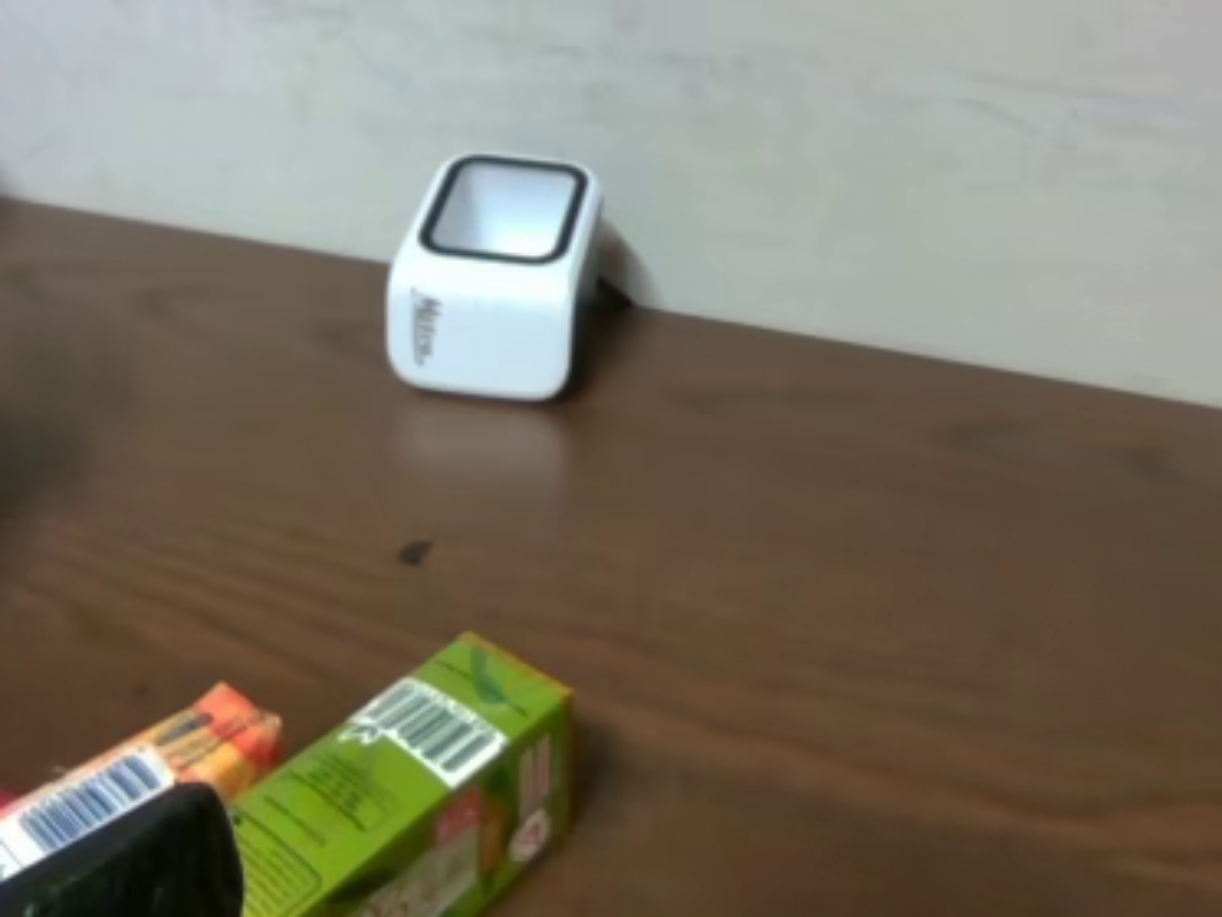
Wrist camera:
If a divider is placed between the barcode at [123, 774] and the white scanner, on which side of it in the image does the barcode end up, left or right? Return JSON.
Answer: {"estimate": "left"}
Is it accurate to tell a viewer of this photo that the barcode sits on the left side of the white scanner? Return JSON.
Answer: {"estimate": "yes"}
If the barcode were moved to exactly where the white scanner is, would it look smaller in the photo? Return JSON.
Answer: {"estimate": "yes"}
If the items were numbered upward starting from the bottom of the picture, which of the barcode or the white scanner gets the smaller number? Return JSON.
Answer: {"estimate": "the barcode"}
